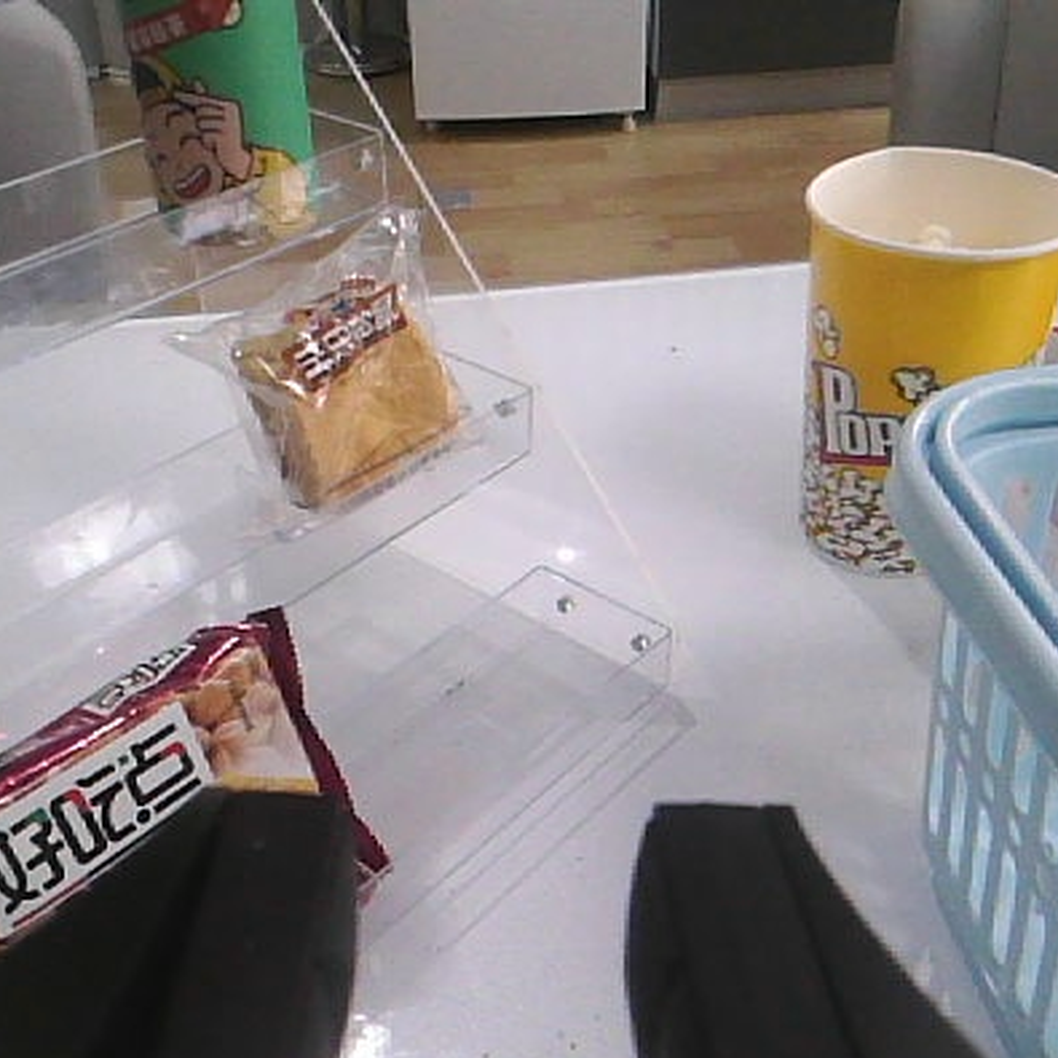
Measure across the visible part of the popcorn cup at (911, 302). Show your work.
Physical span: about 19.8 cm
Opposite edges: (818, 548), (969, 153)
Span in pixels = sqrt((969 - 818)^2 + (548 - 153)^2) = 423 px
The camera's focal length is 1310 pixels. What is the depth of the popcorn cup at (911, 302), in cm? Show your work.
Depth = focal length * physical span / span in pixels = 1310 * 19.8 / 423 = 61.3 cm
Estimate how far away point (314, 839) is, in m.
0.106
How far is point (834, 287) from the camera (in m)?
0.582
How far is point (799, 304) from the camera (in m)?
0.895
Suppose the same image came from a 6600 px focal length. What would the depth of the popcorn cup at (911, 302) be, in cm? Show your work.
Depth = focal length * physical span / span in pixels = 6600 * 19.8 / 423 = 308.9 cm
